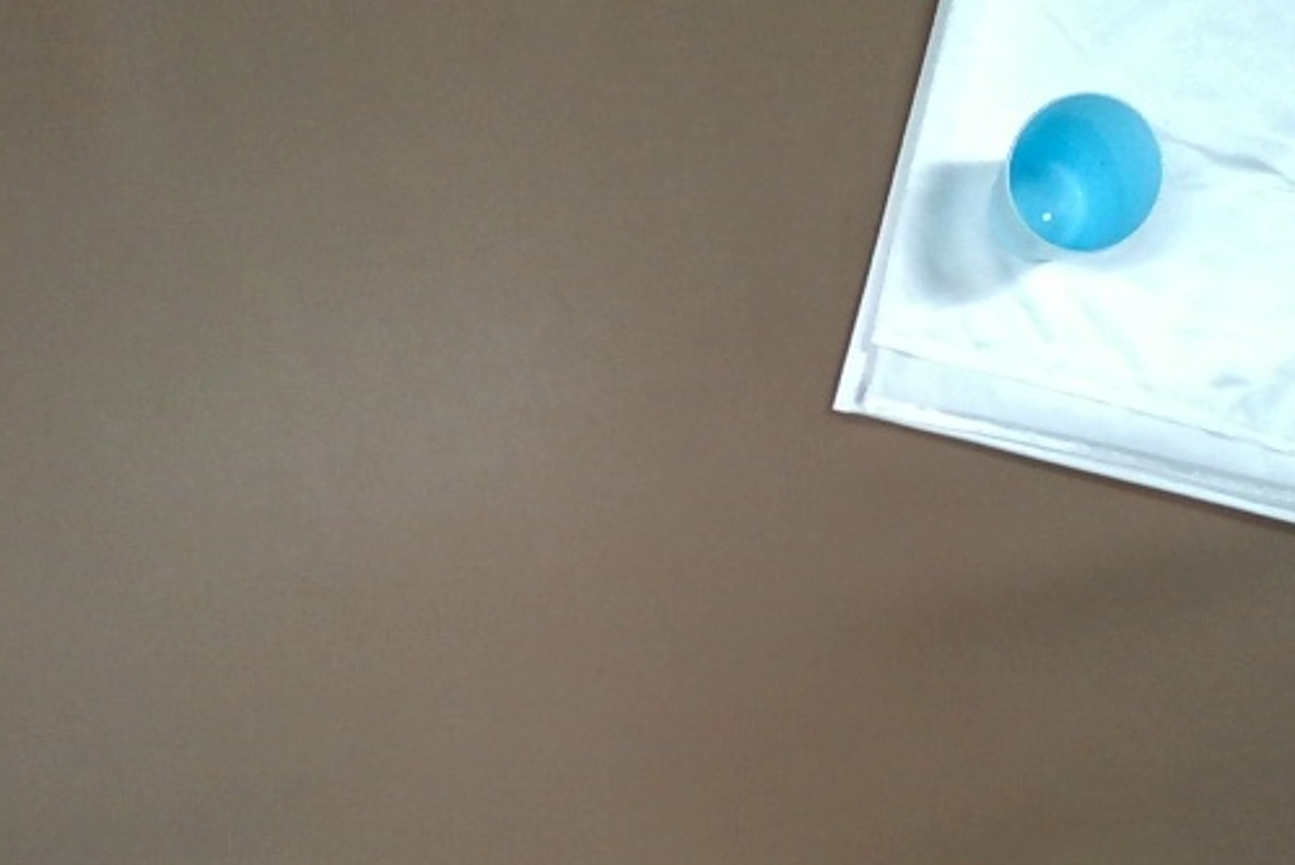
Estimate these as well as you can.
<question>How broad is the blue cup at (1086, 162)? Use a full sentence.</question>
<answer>From the image, the width of the blue cup at (1086, 162) is estimated at 7.3 centimeters.</answer>
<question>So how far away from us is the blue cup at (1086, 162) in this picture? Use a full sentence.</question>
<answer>The z-distance from the camera to the blue cup at (1086, 162) is 51.1 centimeters.</answer>
